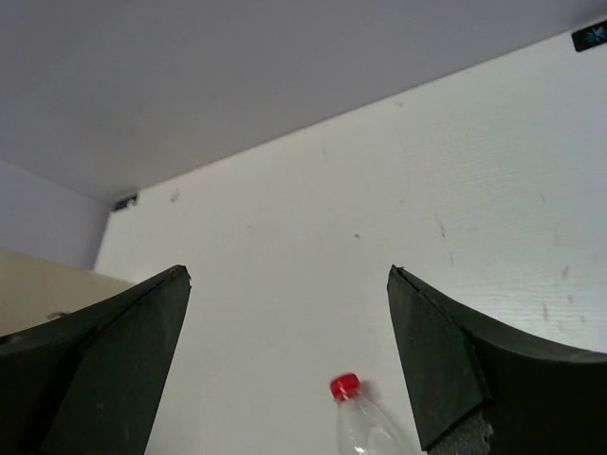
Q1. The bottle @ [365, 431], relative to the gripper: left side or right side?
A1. Right

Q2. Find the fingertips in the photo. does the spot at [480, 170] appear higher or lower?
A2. Higher

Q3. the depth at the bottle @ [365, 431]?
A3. 39.8 centimetres

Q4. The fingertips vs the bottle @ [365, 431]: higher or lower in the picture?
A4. Higher

